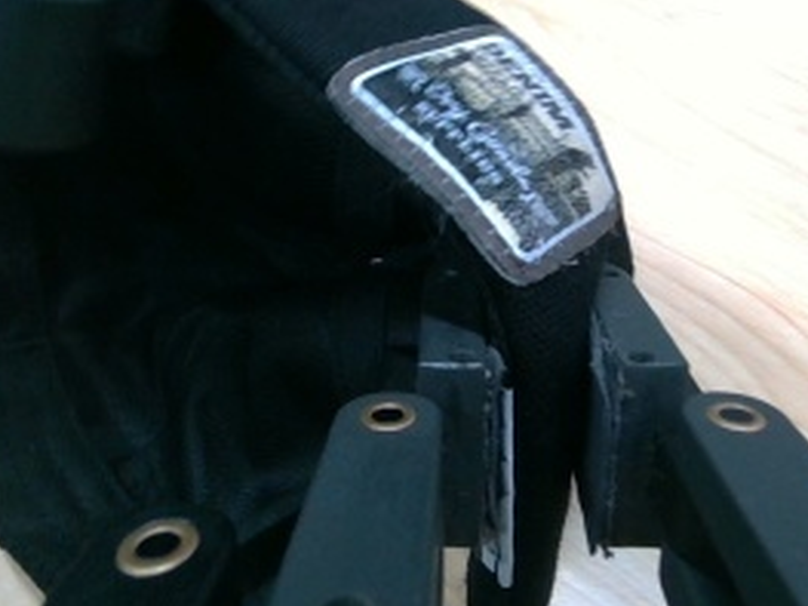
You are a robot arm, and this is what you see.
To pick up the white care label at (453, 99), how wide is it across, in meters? The white care label at (453, 99) is approximately 0.035 meters in width.
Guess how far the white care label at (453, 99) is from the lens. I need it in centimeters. The white care label at (453, 99) has a depth from the camera of 8.4 centimeters.
